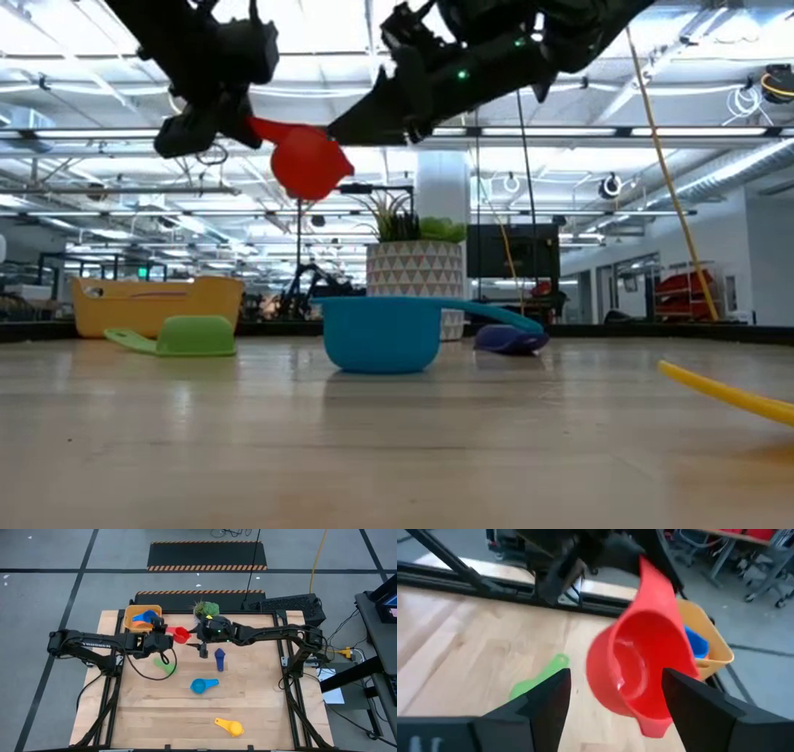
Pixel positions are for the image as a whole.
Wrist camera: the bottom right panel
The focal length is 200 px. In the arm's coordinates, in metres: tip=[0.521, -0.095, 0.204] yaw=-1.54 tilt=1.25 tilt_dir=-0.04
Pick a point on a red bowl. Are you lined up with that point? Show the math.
Red bowl: at (636, 668)
Where the gripper would land if lowered vertically: (612, 683)
Gap right in the image ~ 0.030 m
Gap up in the image ~ 0.042 m
Image right, in the arm's axes = (cos(yaw), sin(yaw)) = (cos(-1.54), sin(-1.54)) = (0.031, -1.000)
Image up, in the arm's axes = (-sin(yaw), cos(yaw)) = (1.000, 0.031)
Move = gap right * image right + gap up * image up = 0.030 * (0.031, -1.000) + 0.042 * (1.000, 0.031) = (0.043, -0.029) m
Target = tip + move = (0.521, -0.095) + (0.043, -0.029) = (0.564, -0.124) m
Length of the move = sqrt(0.043**2 + (-0.029)**2) = 0.052 m
Lined up (within 0.02 m)? 0.052 >= 0.02, so no
